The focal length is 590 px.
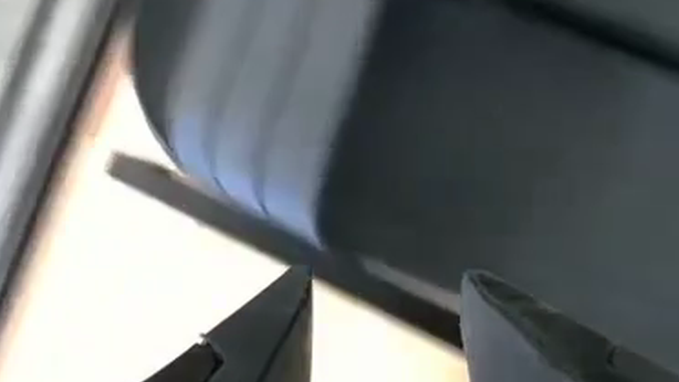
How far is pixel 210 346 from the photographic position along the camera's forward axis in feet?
0.24

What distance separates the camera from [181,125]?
0.20 meters

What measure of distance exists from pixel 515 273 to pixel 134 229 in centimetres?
32.9

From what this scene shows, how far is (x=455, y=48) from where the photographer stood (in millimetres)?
182

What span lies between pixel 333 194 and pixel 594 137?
3.01 inches

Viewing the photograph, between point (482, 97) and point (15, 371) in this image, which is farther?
point (15, 371)

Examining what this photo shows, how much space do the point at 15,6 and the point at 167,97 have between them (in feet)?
6.06

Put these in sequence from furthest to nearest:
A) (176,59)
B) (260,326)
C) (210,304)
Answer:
(210,304) > (176,59) > (260,326)

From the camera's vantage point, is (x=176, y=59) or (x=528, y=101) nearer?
(x=528, y=101)

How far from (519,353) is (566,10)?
0.433 feet

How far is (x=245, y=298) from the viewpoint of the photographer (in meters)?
0.40

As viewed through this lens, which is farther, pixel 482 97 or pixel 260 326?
pixel 482 97

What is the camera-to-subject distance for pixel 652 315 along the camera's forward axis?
0.508ft

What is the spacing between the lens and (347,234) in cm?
18.0

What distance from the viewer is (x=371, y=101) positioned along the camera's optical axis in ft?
0.59

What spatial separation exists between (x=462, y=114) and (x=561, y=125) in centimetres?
2.8

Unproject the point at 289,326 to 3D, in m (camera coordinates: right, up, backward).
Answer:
(-0.007, -0.018, -0.080)

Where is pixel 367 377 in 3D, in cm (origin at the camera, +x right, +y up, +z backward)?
(1.7, -11.4, -36.1)

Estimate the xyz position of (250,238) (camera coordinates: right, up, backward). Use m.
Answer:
(-0.029, -0.016, -0.196)

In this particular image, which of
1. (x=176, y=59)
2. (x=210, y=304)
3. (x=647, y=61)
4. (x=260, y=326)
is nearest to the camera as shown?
(x=260, y=326)

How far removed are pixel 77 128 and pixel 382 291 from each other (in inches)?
14.09

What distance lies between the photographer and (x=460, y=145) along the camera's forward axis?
7.03 inches

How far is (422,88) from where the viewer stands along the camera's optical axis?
0.597 feet
